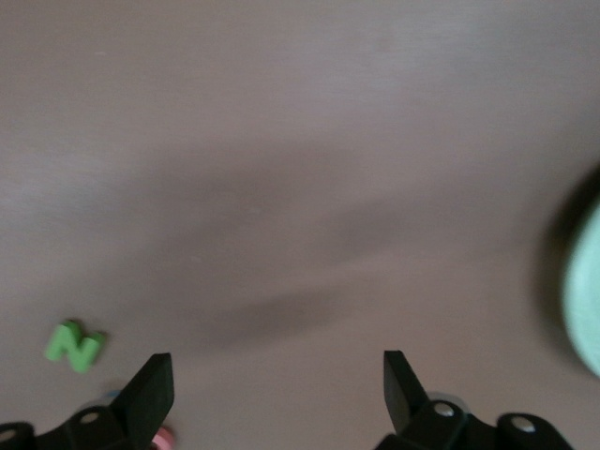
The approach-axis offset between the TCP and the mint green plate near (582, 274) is 3.0 in.
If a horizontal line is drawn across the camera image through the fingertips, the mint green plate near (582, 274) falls above it.
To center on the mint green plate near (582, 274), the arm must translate right.
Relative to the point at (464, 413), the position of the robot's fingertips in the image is higher.
